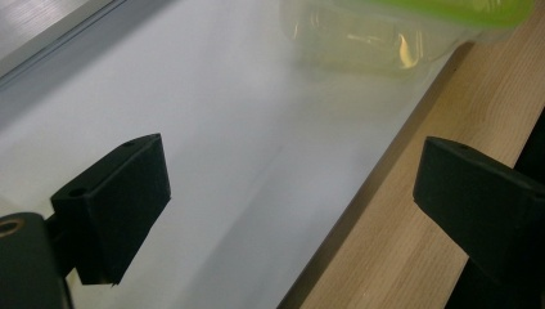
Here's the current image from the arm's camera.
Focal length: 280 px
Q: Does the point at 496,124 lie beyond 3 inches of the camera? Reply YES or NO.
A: YES.
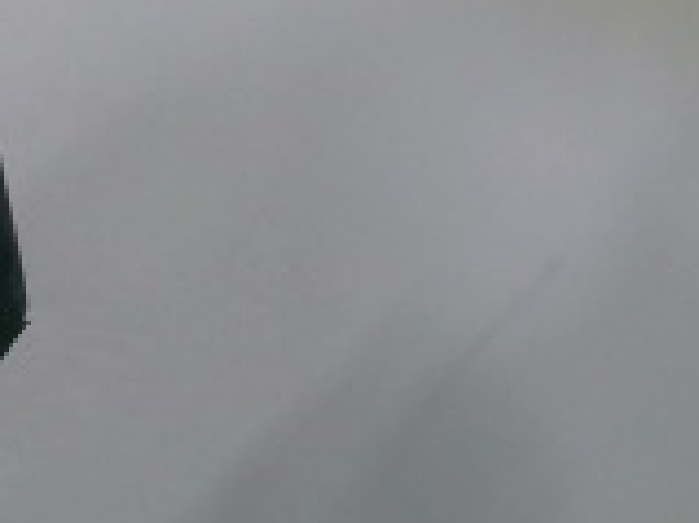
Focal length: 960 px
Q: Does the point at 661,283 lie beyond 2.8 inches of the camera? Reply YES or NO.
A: YES.
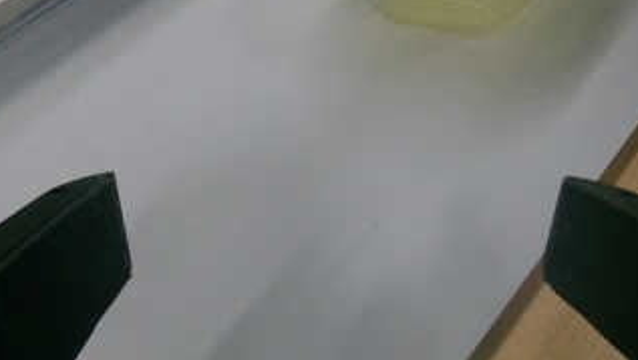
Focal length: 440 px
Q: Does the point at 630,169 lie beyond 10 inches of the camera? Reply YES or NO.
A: NO.
